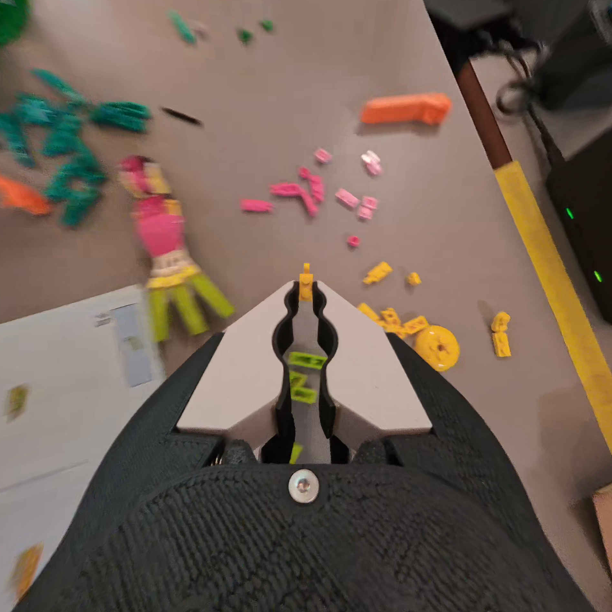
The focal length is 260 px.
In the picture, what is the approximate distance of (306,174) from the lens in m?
0.20

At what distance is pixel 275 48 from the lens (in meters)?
0.23

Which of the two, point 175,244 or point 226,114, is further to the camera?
point 226,114

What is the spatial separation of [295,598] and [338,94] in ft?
0.95

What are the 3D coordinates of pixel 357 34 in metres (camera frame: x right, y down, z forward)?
(0.046, -0.243, 0.235)

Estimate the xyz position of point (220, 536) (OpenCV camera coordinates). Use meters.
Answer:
(-0.015, 0.039, 0.044)

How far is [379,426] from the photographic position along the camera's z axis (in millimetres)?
64

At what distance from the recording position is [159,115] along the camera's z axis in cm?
21.0

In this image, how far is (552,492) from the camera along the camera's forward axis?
16.9cm

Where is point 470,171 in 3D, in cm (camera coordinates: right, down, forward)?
(13.5, -11.0, 21.4)

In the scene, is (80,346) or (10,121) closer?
(80,346)

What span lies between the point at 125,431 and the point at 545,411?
24.4 cm

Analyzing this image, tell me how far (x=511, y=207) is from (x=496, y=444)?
0.725ft

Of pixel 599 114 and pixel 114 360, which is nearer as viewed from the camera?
pixel 114 360

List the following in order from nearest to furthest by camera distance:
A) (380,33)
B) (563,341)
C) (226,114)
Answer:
1. (563,341)
2. (226,114)
3. (380,33)

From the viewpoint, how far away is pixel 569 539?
0.536ft

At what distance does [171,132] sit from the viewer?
0.680 ft

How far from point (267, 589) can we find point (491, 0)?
0.46 metres

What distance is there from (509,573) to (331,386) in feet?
0.15

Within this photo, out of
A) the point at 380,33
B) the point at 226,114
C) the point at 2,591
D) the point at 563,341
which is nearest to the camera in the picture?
the point at 2,591

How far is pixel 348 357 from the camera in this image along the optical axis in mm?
85

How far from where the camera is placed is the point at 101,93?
0.691 feet

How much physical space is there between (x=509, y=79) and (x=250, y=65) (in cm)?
23.0
